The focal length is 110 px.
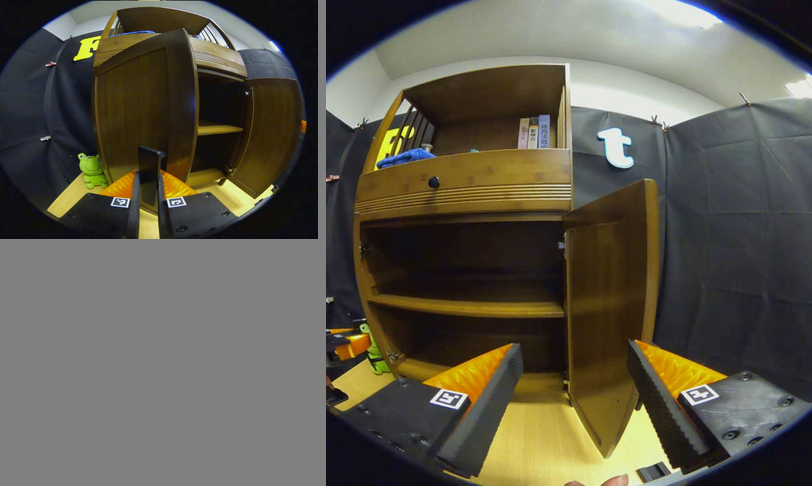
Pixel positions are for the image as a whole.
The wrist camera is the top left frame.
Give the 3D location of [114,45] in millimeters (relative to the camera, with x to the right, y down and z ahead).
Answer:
(-134, -278, 240)

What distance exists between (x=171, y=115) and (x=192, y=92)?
43 mm

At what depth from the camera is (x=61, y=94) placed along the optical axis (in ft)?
1.83

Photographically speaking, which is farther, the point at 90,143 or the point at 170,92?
the point at 90,143

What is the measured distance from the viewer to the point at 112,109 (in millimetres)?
227

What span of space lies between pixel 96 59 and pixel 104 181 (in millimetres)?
620

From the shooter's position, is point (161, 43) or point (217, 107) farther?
point (217, 107)

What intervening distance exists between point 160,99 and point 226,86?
0.48 metres

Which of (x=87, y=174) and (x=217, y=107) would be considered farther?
(x=217, y=107)

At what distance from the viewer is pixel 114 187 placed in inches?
3.15

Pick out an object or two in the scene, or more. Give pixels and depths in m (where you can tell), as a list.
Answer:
- shoe cabinet (216, 58): 0.278 m
- green frog toy (92, 170): 0.385 m
- floor (68, 195)
- pale shelf (216, 128): 0.370 m

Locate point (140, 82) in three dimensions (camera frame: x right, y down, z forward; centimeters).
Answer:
(-2.9, -7.0, 16.2)

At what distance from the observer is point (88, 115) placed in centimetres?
67.3

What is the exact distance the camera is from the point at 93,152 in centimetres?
73.7

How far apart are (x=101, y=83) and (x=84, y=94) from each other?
1.835ft

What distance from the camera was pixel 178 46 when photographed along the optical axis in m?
0.11

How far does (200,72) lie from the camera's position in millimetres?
308

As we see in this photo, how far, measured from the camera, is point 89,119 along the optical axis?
68.0cm
